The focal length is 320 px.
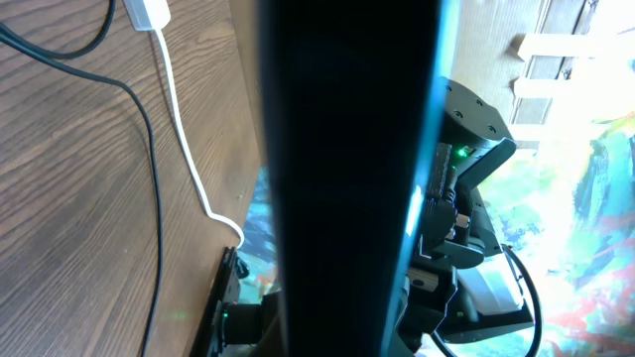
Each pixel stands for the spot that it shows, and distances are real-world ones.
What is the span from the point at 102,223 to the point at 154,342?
171mm

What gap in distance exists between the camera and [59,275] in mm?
261

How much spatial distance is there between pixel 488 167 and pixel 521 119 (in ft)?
2.92

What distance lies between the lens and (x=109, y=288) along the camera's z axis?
0.32 metres

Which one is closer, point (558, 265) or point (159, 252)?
point (159, 252)

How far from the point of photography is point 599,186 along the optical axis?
3.575 ft

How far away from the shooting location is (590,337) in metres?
1.59

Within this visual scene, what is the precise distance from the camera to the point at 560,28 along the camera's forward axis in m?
0.79

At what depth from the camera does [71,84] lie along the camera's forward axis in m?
0.28

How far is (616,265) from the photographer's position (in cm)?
128.5

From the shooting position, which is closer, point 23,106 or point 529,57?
point 23,106

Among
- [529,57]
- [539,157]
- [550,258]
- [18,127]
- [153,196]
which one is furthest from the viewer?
[550,258]

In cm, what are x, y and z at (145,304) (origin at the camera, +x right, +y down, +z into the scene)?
(-20.2, 14.7, 37.3)

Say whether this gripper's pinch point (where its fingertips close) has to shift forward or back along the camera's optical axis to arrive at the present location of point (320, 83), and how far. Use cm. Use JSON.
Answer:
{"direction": "back", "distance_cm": 5.1}

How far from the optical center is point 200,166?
550 mm

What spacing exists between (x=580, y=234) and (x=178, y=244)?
141.6 centimetres

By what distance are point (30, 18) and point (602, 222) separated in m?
1.60

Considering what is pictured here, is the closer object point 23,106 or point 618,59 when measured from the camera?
point 23,106

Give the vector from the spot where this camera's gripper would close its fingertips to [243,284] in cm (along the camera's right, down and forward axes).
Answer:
(-15.3, 18.3, 57.0)

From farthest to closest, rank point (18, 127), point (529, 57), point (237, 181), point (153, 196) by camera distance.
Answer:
point (529, 57) > point (237, 181) > point (153, 196) > point (18, 127)

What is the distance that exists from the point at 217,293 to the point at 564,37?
100.1cm

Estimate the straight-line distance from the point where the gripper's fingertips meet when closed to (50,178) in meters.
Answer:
0.27

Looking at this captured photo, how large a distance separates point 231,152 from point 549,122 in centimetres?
91.6

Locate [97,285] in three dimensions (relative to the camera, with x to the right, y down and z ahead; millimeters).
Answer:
(-208, 100, 302)

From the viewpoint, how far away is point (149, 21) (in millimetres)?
373

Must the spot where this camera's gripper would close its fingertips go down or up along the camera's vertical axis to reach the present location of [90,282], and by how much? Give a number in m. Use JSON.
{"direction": "down", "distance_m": 0.061}

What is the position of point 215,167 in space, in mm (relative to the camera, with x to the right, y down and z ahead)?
(-196, -23, 616)
